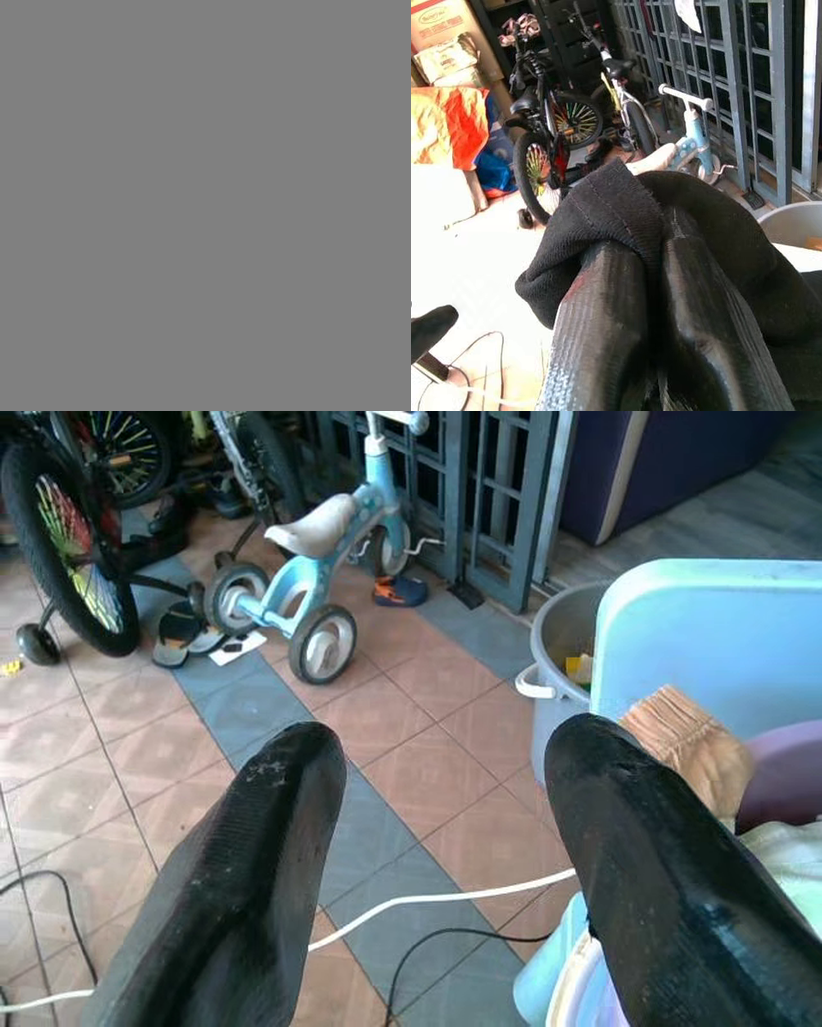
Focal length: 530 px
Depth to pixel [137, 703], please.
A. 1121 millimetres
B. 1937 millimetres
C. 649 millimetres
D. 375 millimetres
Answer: A
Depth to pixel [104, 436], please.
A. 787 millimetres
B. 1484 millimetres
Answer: B
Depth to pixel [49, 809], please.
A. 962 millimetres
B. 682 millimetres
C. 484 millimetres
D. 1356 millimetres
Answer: A
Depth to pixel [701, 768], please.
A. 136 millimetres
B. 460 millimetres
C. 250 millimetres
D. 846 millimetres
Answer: C
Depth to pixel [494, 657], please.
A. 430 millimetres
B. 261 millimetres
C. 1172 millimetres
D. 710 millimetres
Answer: C
